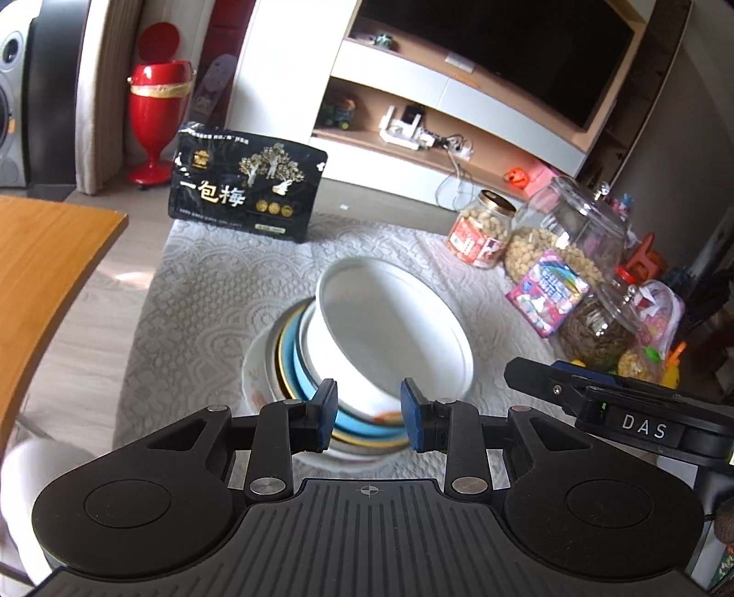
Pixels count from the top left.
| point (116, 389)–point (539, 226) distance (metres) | 1.028 |
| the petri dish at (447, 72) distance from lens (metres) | not in the image |
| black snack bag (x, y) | (248, 193) |
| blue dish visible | Y |
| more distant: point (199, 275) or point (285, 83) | point (285, 83) |
